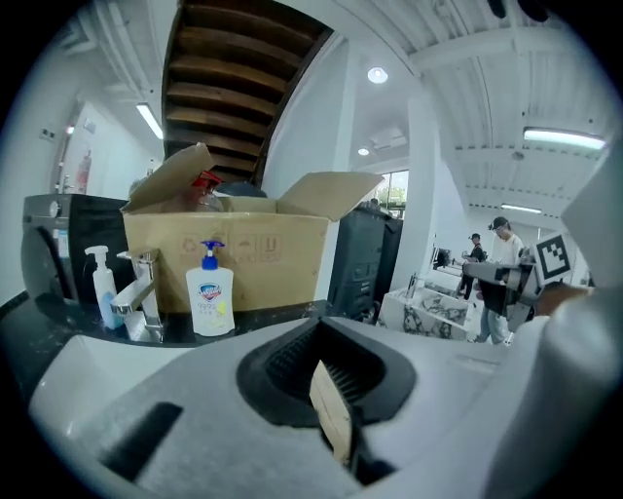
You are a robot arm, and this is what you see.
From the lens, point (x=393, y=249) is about 1.36 meters away.
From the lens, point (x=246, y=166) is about 1.71 meters away.
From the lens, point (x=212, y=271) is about 0.24 meters away.
